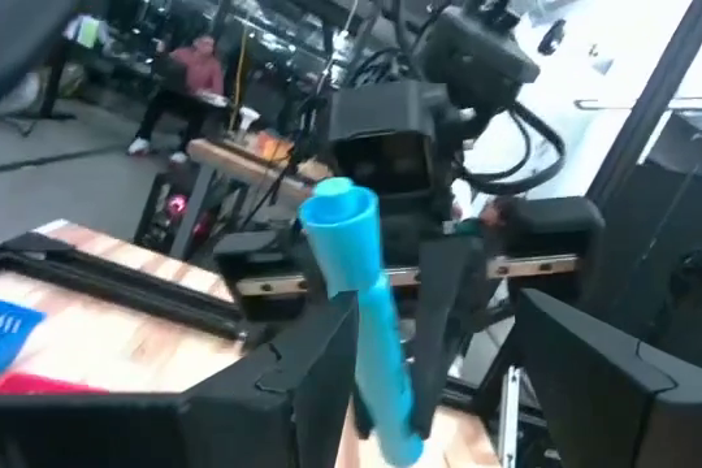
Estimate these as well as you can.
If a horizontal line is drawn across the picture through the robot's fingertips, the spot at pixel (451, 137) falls above it.
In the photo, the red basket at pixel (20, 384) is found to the left of the gripper.
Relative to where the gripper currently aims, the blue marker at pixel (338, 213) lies 26mm to the left and 26mm up.
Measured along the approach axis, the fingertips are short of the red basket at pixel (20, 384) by 183mm.
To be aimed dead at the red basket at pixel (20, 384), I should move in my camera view down.
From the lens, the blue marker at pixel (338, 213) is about 103mm away.
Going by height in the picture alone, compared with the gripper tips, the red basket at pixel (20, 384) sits lower.
